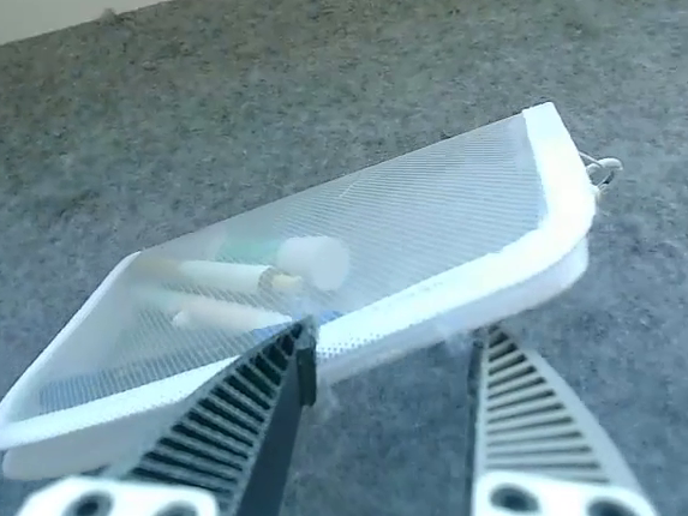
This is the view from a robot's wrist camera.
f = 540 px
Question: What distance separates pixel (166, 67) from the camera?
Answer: 0.439 m.

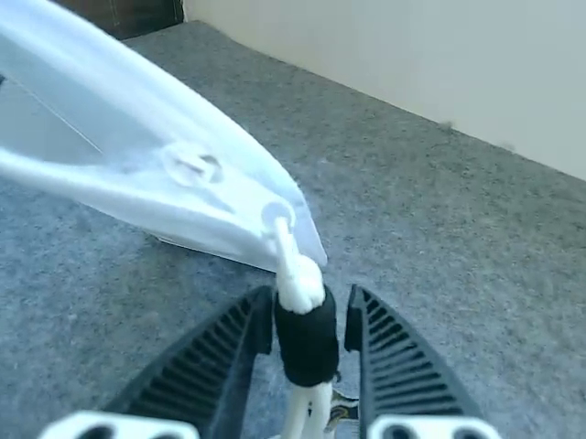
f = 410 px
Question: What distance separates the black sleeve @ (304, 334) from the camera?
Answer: 0.117 m.

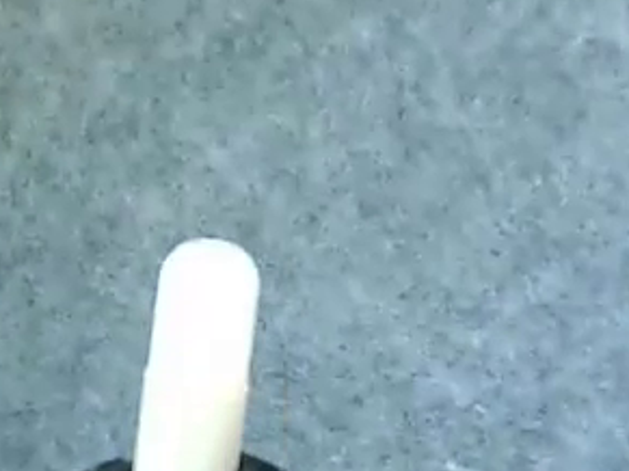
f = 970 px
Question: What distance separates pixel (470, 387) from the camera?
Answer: 0.197 m.

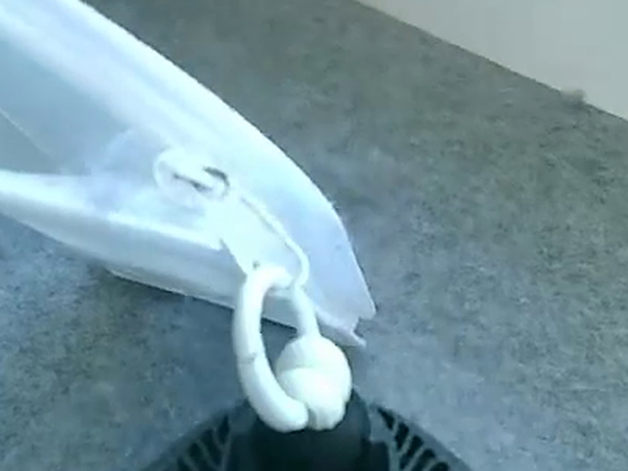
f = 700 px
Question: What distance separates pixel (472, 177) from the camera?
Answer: 0.399 m.

